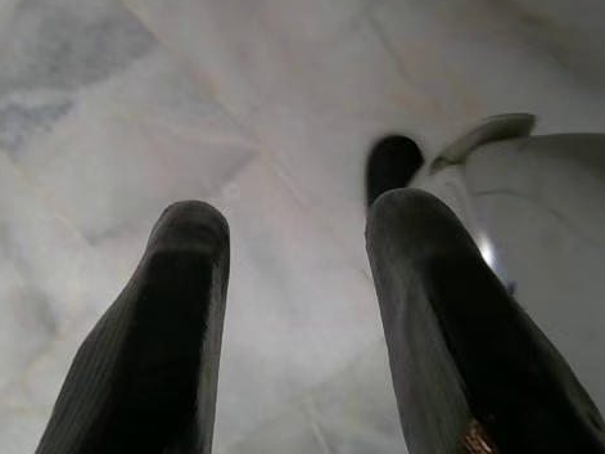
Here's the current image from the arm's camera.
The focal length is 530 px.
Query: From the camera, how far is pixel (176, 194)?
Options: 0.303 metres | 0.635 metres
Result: 0.635 metres
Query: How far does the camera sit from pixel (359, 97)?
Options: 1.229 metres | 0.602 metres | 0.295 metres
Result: 0.602 metres
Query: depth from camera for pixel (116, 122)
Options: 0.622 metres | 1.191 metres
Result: 0.622 metres
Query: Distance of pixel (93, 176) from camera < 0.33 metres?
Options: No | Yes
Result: No
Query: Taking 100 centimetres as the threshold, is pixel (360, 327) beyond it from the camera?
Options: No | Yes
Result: No
